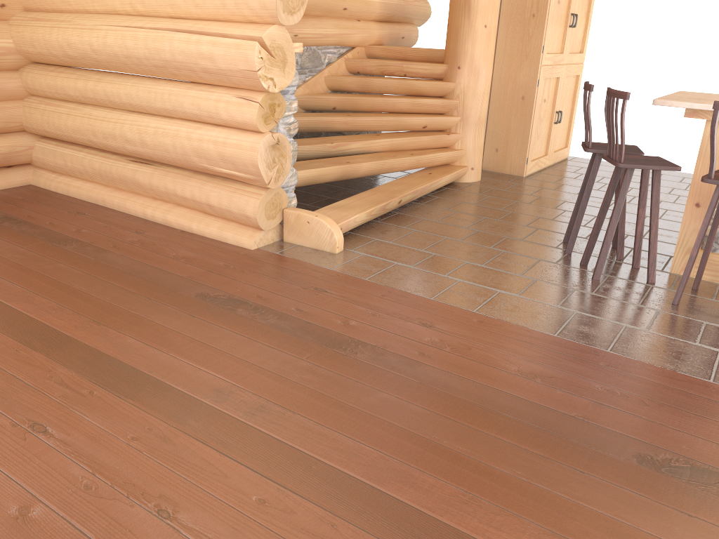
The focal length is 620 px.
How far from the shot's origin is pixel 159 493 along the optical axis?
7.50ft

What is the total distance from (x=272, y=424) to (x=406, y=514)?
749 mm

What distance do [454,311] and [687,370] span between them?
4.32 feet

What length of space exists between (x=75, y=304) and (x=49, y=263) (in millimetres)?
789

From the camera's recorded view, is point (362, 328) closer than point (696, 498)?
No

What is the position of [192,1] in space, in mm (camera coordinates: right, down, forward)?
(-1243, -1989, 4623)

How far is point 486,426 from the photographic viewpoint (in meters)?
2.77

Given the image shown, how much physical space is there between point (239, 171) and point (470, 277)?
1.89m

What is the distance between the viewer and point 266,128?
454 centimetres

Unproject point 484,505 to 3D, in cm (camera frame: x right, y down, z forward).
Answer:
(46, 87, 230)

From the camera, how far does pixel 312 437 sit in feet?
8.64

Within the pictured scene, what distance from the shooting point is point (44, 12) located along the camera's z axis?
571cm

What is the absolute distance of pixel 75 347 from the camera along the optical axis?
10.7 feet

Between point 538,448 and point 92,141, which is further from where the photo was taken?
point 92,141

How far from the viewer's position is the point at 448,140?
7.04 metres

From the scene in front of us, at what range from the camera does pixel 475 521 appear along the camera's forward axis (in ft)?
7.29

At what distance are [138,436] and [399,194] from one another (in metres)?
3.74

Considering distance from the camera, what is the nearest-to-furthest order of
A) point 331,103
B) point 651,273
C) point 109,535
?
point 109,535
point 651,273
point 331,103

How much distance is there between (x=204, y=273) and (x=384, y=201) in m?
1.91

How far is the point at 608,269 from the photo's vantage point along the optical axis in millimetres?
4737

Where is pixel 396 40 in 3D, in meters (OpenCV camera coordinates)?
(0.47, -2.89, 7.85)

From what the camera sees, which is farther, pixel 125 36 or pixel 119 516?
pixel 125 36

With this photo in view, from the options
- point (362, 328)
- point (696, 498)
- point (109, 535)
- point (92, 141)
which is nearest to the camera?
point (109, 535)
